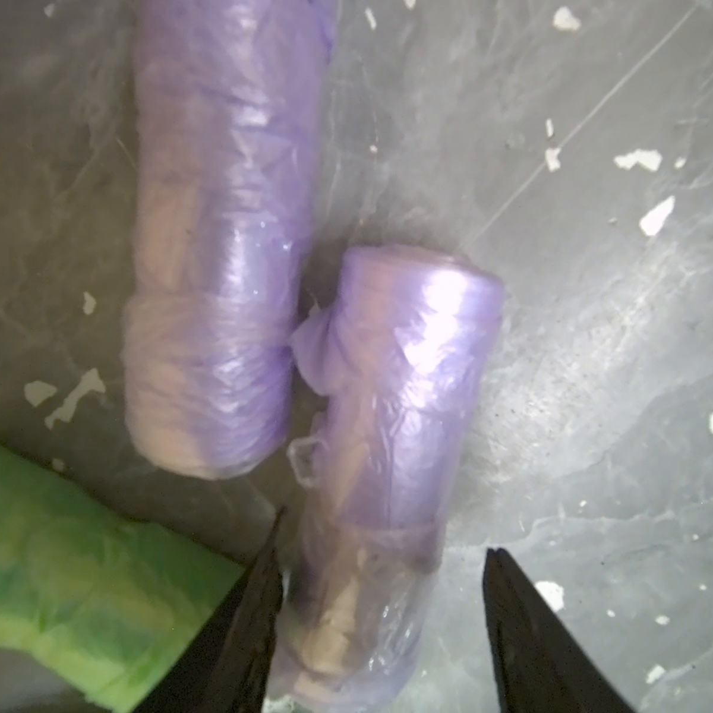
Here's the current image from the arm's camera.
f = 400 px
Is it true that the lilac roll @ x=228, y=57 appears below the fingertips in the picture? no
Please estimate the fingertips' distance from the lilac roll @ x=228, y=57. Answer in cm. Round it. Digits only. 10
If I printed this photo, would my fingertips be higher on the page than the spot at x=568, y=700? yes
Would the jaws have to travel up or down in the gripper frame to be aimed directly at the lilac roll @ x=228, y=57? up
